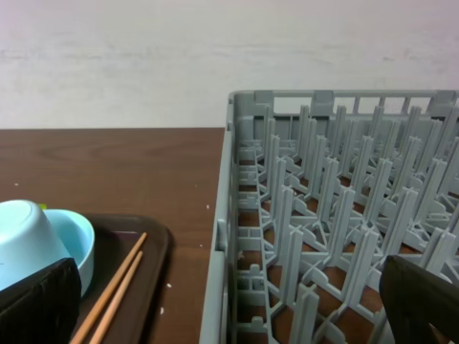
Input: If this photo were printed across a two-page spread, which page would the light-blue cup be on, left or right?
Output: Left.
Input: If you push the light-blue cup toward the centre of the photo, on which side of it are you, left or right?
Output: Left.
